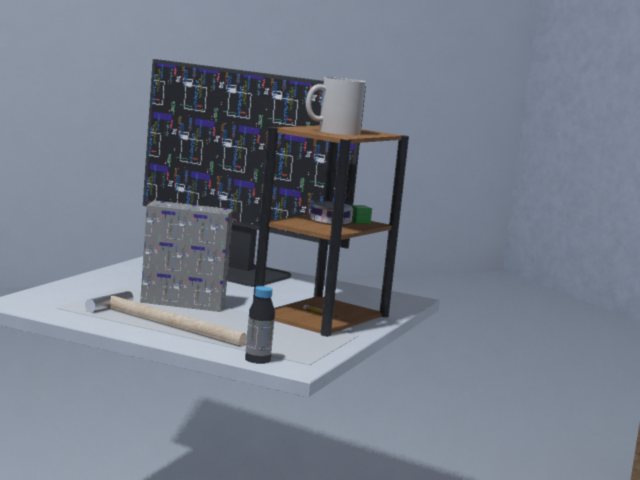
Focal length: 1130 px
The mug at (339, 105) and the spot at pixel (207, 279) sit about 0.44 m from each other.
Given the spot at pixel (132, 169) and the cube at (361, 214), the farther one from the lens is the spot at pixel (132, 169).
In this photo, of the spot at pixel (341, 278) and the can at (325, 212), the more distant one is the spot at pixel (341, 278).
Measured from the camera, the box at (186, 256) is 2.26 m away.
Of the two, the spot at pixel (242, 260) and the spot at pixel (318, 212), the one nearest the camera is the spot at pixel (318, 212).
